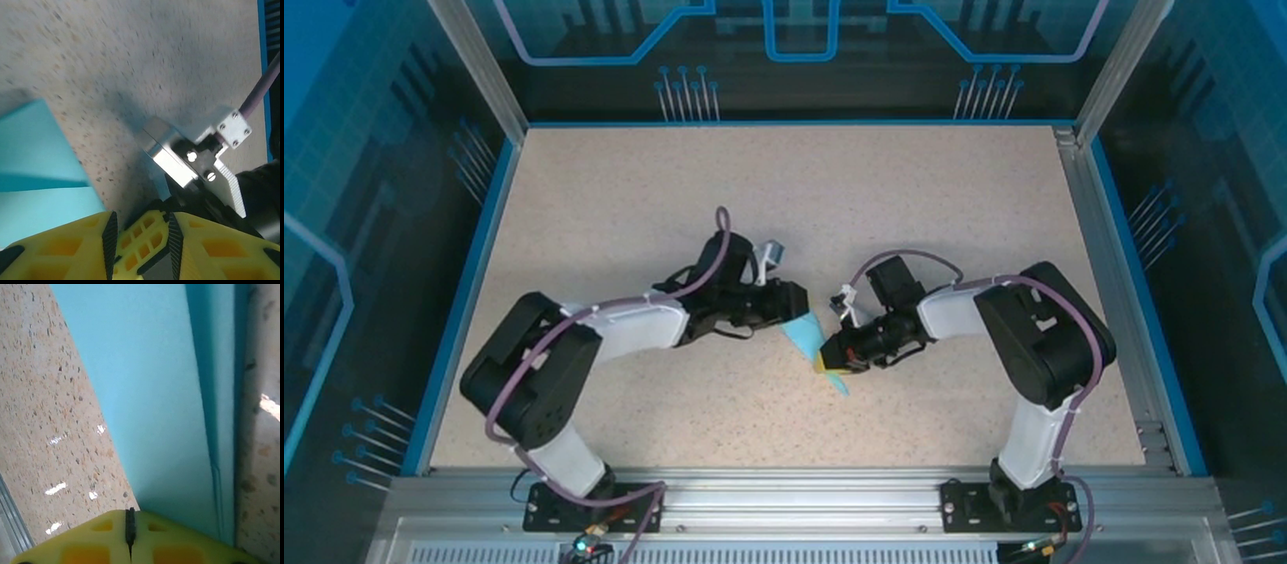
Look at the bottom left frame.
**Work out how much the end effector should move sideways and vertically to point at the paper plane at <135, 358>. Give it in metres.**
Right 0.000 m / up 0.050 m

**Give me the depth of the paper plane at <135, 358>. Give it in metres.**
0.075 m

